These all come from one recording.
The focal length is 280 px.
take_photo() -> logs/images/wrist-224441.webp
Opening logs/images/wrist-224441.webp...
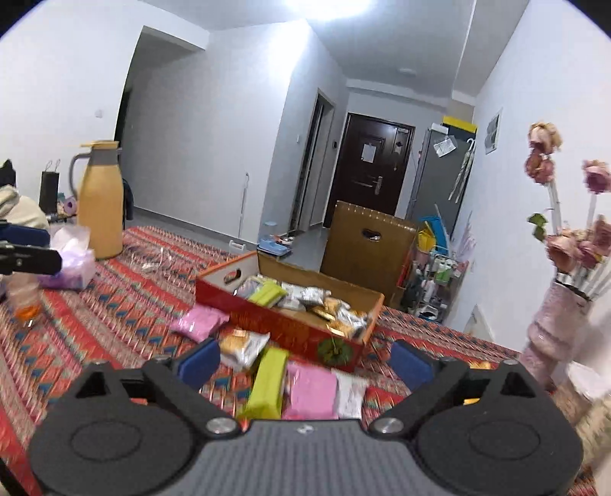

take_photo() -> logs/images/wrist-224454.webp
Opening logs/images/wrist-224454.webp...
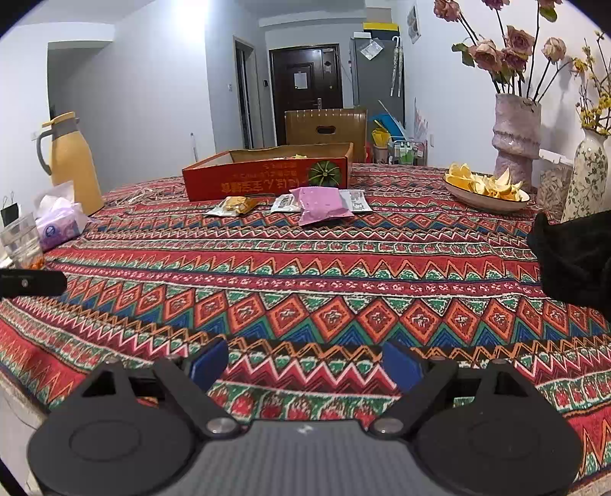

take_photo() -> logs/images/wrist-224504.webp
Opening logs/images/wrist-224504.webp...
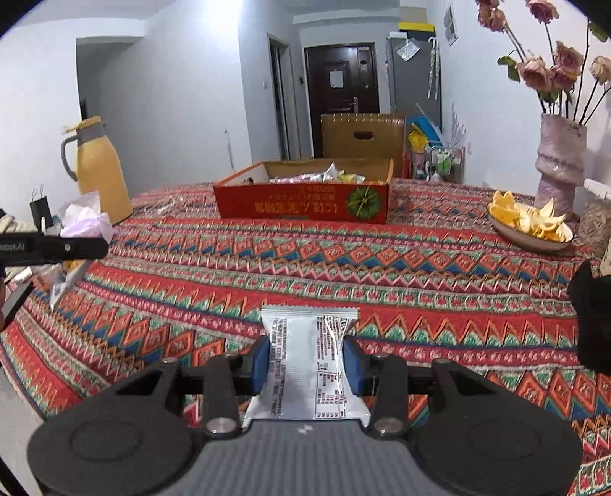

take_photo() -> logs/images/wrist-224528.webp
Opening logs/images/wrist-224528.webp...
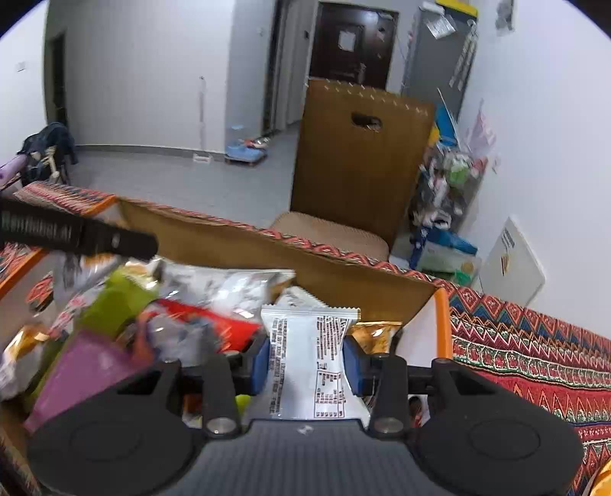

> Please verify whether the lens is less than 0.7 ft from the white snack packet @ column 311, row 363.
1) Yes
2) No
1
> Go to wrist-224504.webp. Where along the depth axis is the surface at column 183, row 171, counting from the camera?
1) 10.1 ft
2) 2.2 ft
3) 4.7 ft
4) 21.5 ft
1
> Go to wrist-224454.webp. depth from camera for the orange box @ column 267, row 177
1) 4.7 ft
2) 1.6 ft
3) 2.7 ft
2
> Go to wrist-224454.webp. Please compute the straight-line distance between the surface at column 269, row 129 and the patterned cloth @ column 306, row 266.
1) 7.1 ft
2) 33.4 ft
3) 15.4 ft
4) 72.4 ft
3
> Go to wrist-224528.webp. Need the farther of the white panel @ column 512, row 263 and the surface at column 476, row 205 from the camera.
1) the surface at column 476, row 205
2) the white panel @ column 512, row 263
1
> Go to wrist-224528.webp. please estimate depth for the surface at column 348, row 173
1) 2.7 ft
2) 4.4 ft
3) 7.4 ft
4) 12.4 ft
1
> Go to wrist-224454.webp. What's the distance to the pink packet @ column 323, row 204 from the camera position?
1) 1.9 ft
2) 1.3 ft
2
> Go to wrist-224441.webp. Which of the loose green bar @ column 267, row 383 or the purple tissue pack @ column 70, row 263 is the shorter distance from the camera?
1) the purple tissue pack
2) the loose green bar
2
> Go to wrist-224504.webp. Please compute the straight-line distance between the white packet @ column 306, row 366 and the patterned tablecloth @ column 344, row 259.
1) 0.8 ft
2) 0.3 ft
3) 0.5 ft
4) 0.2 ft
1
